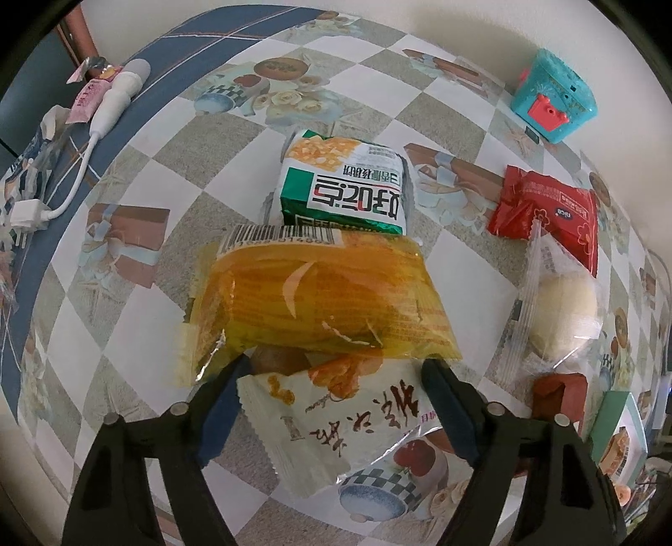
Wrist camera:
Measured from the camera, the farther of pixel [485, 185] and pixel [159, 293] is pixel [485, 185].
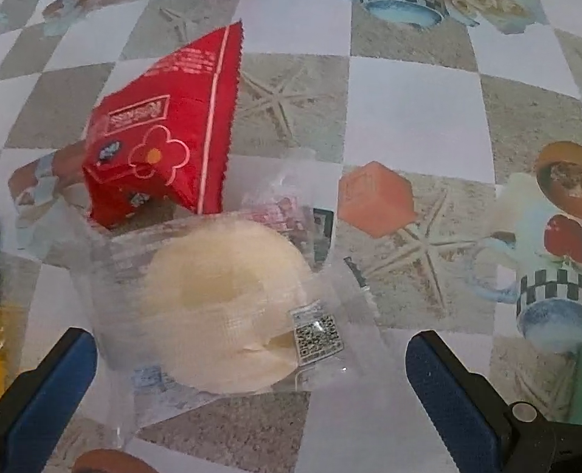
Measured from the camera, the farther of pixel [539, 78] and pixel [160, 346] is pixel [539, 78].
